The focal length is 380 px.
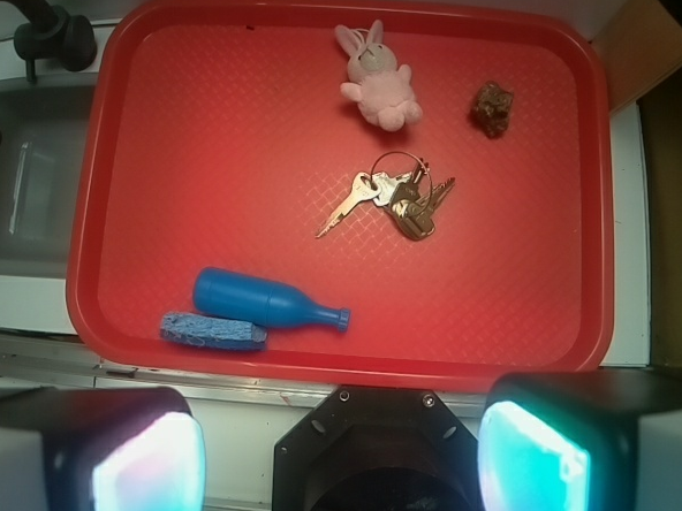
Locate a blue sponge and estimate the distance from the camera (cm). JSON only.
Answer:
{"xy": [212, 329], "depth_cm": 27.0}

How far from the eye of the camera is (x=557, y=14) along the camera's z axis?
12.41 inches

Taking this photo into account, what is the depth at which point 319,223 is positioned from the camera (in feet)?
1.00

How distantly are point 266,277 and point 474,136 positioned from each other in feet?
0.67

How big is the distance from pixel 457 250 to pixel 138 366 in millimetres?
271

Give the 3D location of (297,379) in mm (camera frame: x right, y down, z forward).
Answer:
(-32, 91, 276)

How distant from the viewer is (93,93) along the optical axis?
0.33 metres

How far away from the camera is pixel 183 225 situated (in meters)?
0.30

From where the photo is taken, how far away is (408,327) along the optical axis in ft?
0.97

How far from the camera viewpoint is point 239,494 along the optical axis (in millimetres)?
281

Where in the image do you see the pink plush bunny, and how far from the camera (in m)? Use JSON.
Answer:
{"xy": [377, 79], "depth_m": 0.296}

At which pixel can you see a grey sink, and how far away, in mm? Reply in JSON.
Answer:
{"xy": [20, 183], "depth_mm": 318}

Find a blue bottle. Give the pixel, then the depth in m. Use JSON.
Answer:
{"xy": [267, 302], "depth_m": 0.274}

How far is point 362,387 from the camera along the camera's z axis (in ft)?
0.91

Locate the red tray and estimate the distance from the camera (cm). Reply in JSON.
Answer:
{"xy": [210, 161], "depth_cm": 31.2}

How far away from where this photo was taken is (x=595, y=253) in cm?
29.5

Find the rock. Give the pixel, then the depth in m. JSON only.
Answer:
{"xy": [491, 108], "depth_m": 0.305}

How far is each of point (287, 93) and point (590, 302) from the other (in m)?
0.30

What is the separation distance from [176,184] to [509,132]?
0.28 meters

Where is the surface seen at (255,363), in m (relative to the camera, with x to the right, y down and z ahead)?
(-0.063, 0.079, 0.275)
